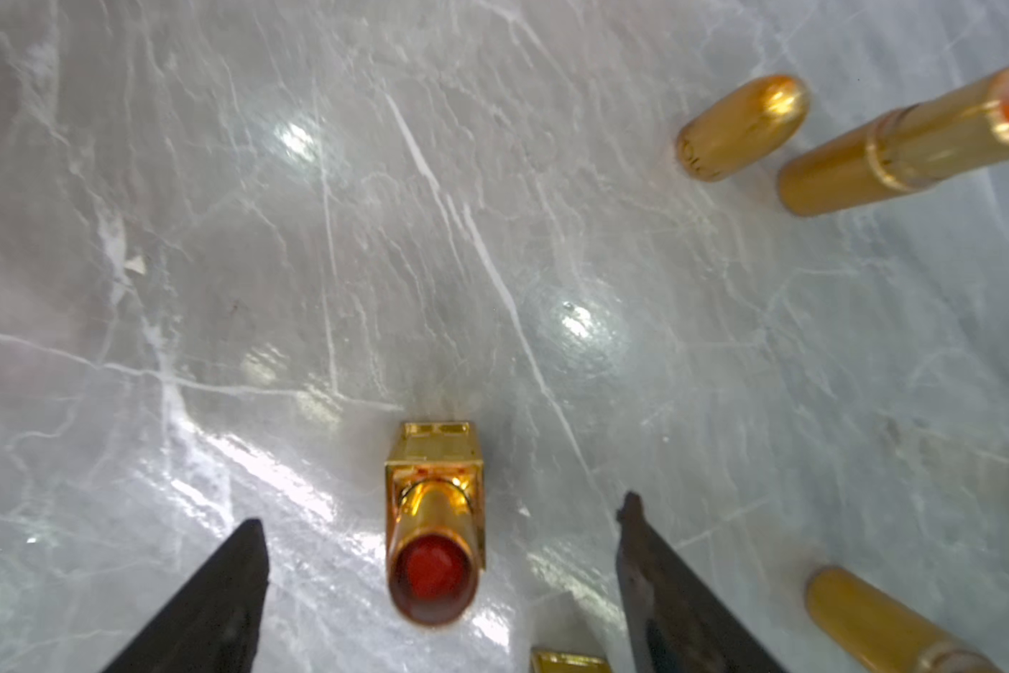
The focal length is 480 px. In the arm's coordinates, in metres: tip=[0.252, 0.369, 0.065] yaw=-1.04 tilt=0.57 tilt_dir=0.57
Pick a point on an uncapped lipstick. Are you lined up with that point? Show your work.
Uncapped lipstick: pixel (432, 542)
Going straight down, the gripper lands at: (446, 544)
Offset right in the image ≈ -0.003 m
Offset up in the image ≈ 0.003 m
Image right, in the arm's axes = (cos(yaw), sin(yaw)) = (cos(-1.04), sin(-1.04)) = (0.506, -0.862)
Image up, in the arm's axes = (-sin(yaw), cos(yaw)) = (0.862, 0.506)
Move = offset right × image right + offset up × image up = -0.003 × (0.506, -0.862) + 0.003 × (0.862, 0.506) = (0.001, 0.004) m
Target = tip + move = (0.252, 0.369) + (0.001, 0.004) = (0.253, 0.373) m
Distance to move = √(0.001² + 0.004²) = 0.004 m
Lined up (within 0.02 m)? 0.004 < 0.02, so yes
